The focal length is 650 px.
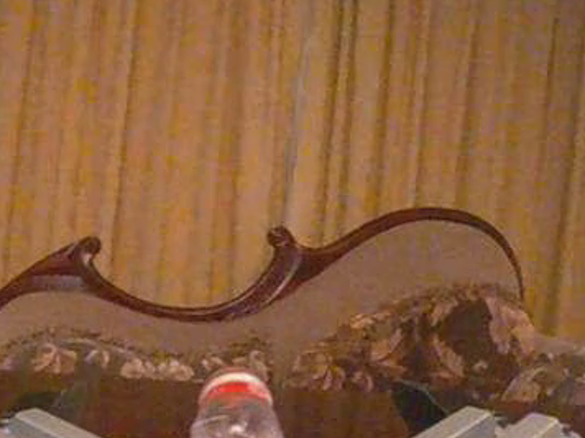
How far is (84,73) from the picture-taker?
2.270 meters

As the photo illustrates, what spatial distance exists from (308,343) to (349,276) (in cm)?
24.9

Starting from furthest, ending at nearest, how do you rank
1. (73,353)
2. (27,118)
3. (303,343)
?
(27,118), (303,343), (73,353)

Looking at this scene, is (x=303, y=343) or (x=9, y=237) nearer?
(x=303, y=343)

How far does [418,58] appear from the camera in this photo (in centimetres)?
263.6

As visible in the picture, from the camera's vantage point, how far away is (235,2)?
2.414m

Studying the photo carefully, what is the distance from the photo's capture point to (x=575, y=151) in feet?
9.271

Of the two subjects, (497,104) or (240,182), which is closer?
(240,182)

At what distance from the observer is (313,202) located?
98.54 inches

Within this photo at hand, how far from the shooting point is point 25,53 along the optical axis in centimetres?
221.3

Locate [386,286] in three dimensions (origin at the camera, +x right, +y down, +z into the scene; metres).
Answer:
(0.269, 0.198, 1.934)

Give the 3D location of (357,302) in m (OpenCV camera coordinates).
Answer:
(0.182, 0.243, 1.901)

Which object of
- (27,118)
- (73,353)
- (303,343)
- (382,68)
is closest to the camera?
(73,353)

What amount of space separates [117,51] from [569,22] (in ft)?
6.006

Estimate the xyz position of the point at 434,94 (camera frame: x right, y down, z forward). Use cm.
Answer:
(54.9, -49.0, 265.9)

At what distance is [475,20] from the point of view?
2.703 metres

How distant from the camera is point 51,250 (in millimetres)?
2248

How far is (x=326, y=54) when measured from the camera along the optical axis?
2.520 metres

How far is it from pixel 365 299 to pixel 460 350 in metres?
0.295

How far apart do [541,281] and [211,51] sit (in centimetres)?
163.5

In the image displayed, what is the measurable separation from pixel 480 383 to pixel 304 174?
1.067 m

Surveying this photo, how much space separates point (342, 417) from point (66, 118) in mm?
1914

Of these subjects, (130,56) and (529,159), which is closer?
(130,56)
